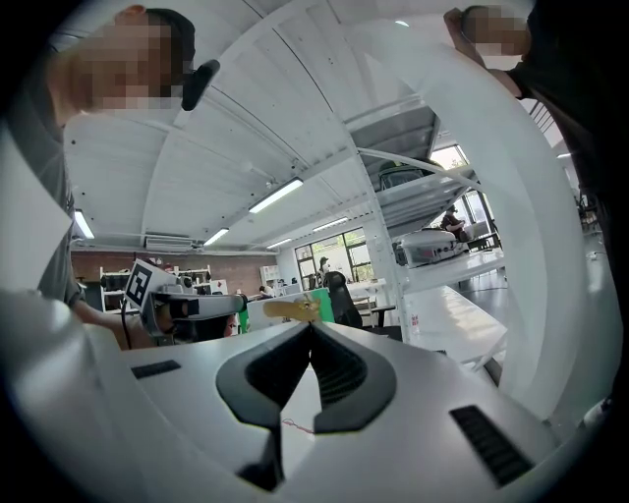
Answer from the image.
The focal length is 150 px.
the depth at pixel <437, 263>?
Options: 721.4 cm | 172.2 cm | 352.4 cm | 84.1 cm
84.1 cm
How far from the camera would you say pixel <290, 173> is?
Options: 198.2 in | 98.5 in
98.5 in
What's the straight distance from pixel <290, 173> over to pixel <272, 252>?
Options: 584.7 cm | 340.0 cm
340.0 cm
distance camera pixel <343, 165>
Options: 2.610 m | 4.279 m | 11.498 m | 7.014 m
2.610 m
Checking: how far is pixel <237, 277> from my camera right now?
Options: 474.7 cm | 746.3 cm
474.7 cm
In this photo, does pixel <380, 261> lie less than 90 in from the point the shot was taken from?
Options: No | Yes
No
